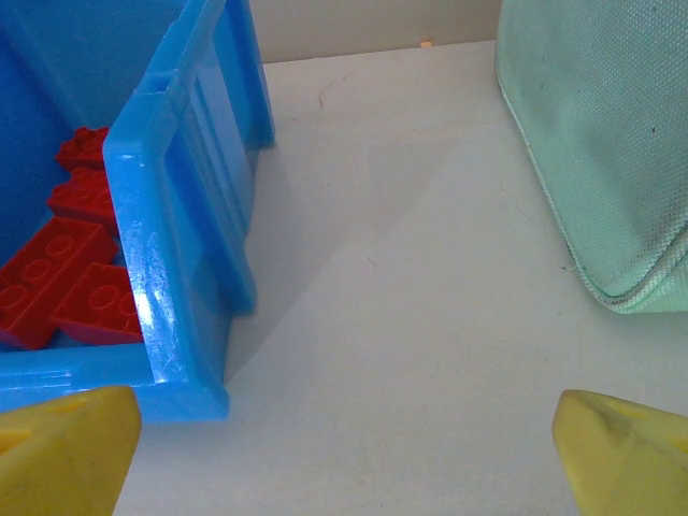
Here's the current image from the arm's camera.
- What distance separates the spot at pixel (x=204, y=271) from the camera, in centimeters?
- It's roughly 16.3 centimeters from the lens.
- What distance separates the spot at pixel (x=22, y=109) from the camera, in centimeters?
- It's roughly 24.6 centimeters from the lens.
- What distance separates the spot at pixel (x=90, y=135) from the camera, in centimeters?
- It's roughly 27.5 centimeters from the lens.
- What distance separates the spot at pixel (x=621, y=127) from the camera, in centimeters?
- It's roughly 16.1 centimeters from the lens.
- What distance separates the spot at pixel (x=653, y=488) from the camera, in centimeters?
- It's roughly 6.7 centimeters from the lens.
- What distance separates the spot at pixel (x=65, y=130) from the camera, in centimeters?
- It's roughly 27.9 centimeters from the lens.
